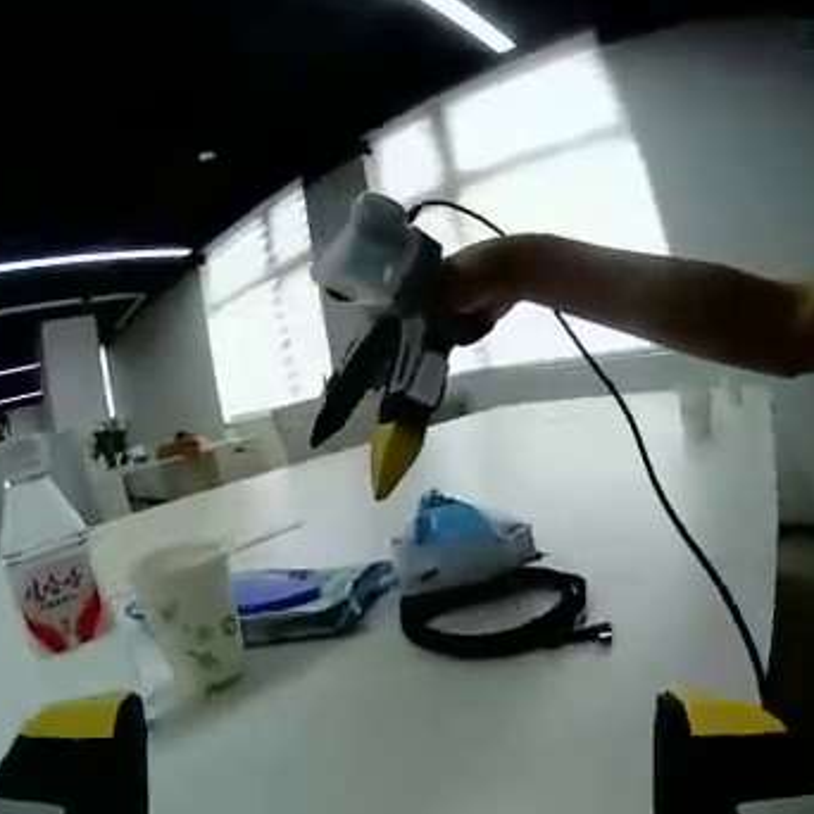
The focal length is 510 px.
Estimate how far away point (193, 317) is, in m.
4.947
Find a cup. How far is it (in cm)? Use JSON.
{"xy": [179, 581], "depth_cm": 26.5}
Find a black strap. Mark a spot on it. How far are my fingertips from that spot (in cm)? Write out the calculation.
Where the fingertips would meet: at (403, 661), depth: about 12.4 cm
Black strap: at (560, 624), depth: about 28.5 cm
Forward = object depth - fingertip depth = 28.5 - 12.4 = 16.1 cm
Right of the fingertips: about 9.1 cm
Down from the fingertips: about 4.5 cm
Straight-line distance = sqrt(forward^2 + right^2 + down^2) = sqrt(16.1^2 + 9.1^2 + 4.5^2) = 19.0 cm
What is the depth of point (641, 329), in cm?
34.7
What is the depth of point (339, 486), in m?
0.923
